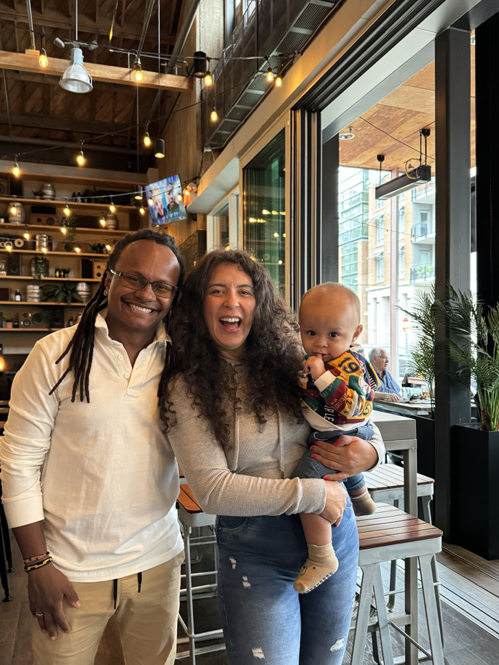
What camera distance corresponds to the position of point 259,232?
5285 mm

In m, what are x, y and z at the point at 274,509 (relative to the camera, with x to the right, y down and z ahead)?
(0.05, 0.38, 1.11)

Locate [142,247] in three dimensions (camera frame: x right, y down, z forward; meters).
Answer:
(-0.27, -0.21, 1.29)

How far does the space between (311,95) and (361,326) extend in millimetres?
3000

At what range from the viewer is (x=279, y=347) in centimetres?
136

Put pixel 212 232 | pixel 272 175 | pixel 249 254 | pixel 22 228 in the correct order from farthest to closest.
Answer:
pixel 22 228 → pixel 212 232 → pixel 272 175 → pixel 249 254

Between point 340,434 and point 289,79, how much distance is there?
3606 millimetres

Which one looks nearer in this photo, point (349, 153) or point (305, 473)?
point (305, 473)

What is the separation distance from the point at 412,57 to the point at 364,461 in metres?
3.03

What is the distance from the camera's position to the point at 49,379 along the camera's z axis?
117cm

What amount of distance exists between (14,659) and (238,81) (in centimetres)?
481

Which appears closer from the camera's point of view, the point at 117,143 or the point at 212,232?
the point at 212,232

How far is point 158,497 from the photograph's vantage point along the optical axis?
4.11ft

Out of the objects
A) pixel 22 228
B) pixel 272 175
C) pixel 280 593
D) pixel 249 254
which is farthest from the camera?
pixel 22 228

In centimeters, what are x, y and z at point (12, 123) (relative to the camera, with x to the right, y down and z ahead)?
(-414, -365, 905)

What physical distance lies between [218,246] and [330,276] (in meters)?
3.00

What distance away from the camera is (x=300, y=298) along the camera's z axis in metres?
4.15

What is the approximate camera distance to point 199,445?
3.74 feet

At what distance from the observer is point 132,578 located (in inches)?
47.6

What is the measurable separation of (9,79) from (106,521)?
9.35m

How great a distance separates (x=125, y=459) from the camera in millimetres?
1188

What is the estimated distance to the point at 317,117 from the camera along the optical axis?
4098mm

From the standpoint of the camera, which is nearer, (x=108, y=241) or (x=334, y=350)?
(x=334, y=350)
